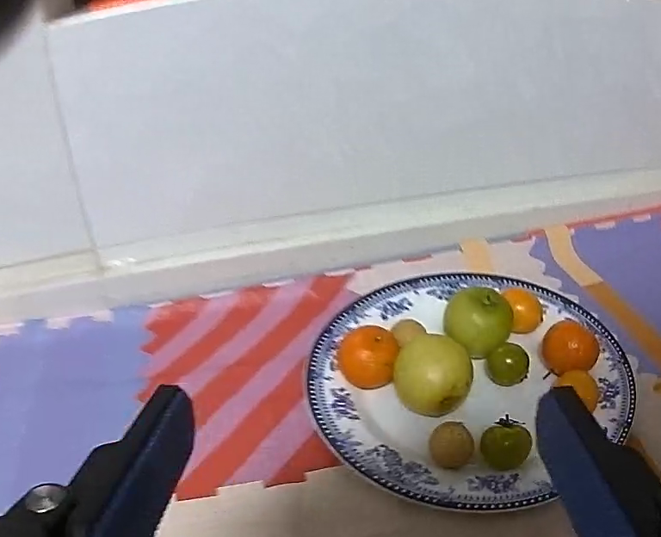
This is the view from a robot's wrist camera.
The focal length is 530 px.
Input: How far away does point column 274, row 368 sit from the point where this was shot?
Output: Approximately 0.368 metres.
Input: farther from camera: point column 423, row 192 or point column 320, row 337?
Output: Point column 423, row 192.
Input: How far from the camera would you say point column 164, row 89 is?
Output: Approximately 0.357 metres.
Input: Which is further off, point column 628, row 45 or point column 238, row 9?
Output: Point column 628, row 45.
